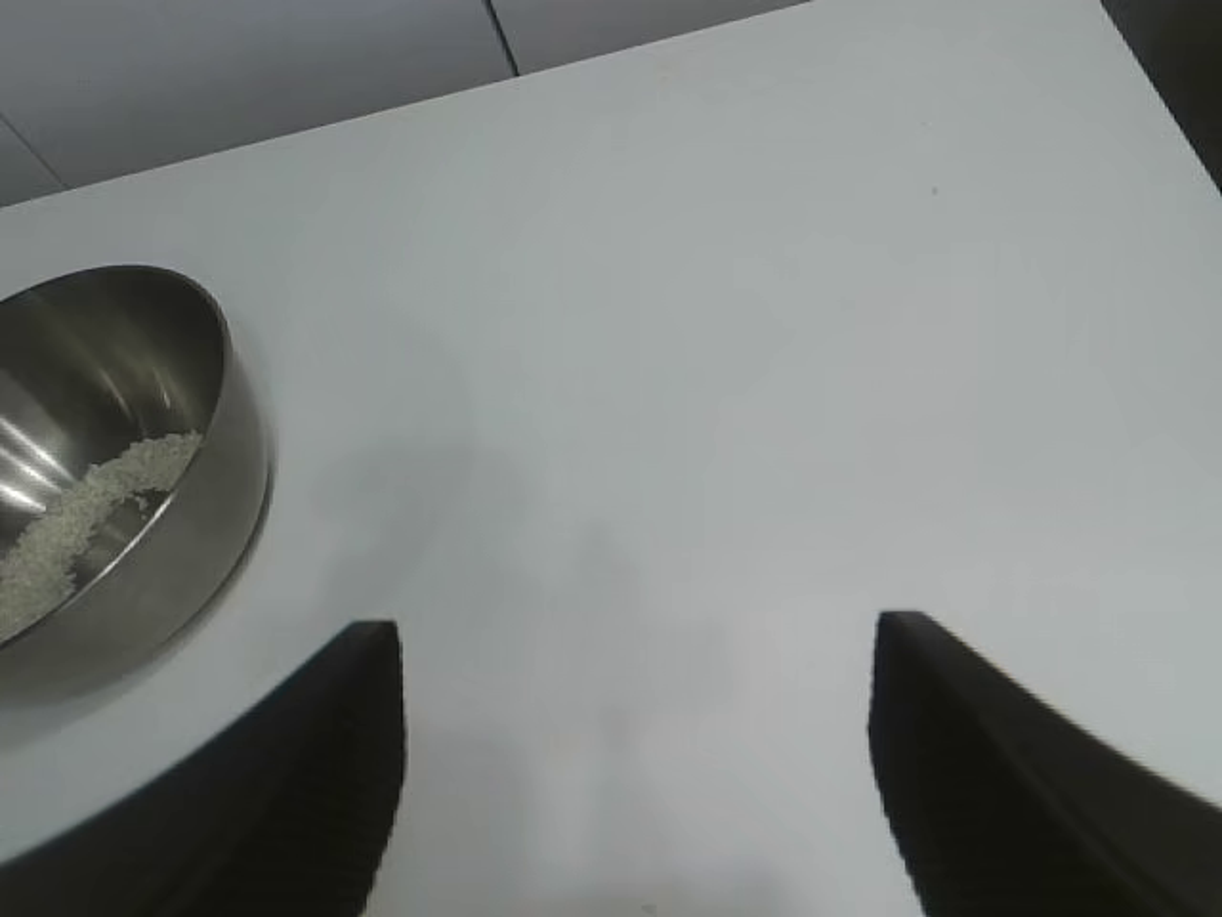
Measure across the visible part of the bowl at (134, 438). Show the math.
True size ≈ 18.4 cm
Edges: (135, 266), (135, 663)
Apparent size = 663 - 266 = 397 px
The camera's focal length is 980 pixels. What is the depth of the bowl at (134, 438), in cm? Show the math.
Distance = focal length × true size / apparent size = 980 × 18.4 / 397 = 45.4 cm
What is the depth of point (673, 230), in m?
0.499
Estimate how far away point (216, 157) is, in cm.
67.1
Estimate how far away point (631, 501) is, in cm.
39.5
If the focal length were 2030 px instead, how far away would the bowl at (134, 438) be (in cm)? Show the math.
Distance = focal length × true size / apparent size = 2030 × 18.4 / 397 = 94.1 cm
